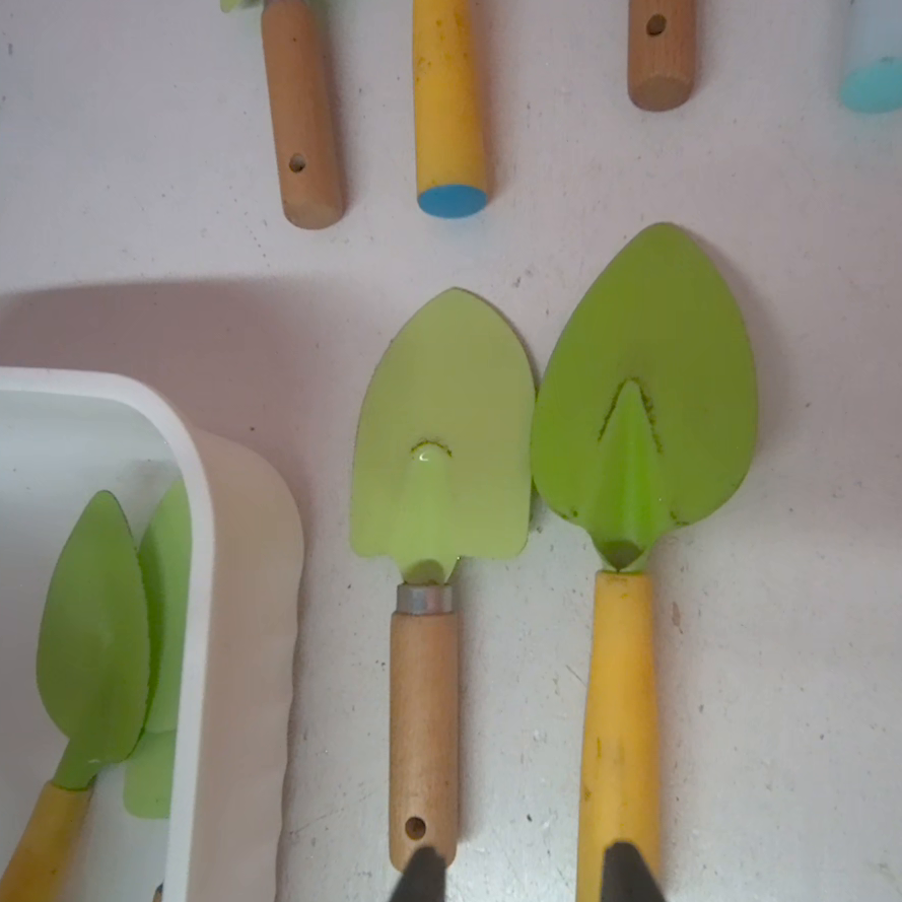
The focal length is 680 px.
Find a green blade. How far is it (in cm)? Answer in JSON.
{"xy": [441, 469], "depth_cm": 23.7}
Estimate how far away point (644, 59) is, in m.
0.22
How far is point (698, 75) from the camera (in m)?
0.23
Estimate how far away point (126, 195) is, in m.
0.32
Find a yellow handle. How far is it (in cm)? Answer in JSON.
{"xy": [624, 718], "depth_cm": 19.7}
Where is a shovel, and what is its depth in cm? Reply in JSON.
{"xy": [644, 418], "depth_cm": 20.5}
